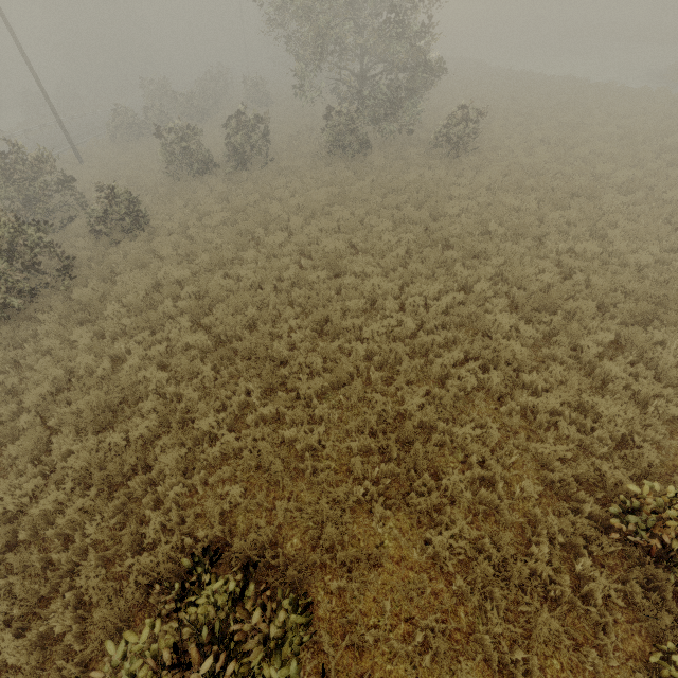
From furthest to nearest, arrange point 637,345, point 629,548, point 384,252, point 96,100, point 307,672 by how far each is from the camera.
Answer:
point 96,100
point 384,252
point 637,345
point 629,548
point 307,672

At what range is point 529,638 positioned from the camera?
4465 mm

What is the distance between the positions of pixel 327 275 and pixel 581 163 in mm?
13417

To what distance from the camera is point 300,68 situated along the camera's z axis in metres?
18.2

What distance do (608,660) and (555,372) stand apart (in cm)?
447

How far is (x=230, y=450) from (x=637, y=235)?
42.6ft

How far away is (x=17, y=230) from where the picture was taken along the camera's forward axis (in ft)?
33.4

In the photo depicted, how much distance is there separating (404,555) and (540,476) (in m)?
2.79

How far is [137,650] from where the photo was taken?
304 centimetres

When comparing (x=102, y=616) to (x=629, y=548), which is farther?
(x=629, y=548)

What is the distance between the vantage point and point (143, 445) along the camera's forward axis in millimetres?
7125

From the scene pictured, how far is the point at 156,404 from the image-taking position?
22.9 feet

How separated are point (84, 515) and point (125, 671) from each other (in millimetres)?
3746

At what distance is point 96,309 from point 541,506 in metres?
12.2

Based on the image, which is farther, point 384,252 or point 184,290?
point 384,252

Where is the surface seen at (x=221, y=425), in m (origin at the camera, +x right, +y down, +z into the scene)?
(-2.35, 1.74, 6.81)

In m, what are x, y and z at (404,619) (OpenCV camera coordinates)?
(0.91, 3.90, 4.72)

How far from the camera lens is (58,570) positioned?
5461mm

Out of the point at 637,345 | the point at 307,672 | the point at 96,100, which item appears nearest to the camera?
the point at 307,672

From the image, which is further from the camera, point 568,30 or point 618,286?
point 568,30

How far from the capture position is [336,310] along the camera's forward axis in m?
9.45

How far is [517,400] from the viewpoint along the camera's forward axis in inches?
267
